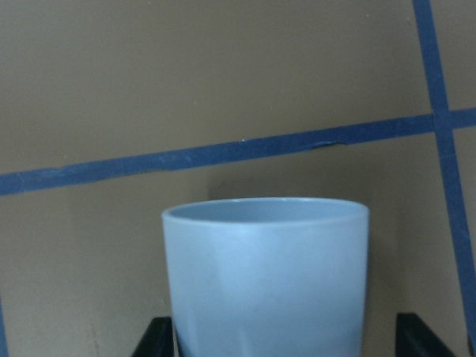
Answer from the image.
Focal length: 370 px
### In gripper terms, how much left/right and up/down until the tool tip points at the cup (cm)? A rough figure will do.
left: 1 centimetre, up: 4 centimetres

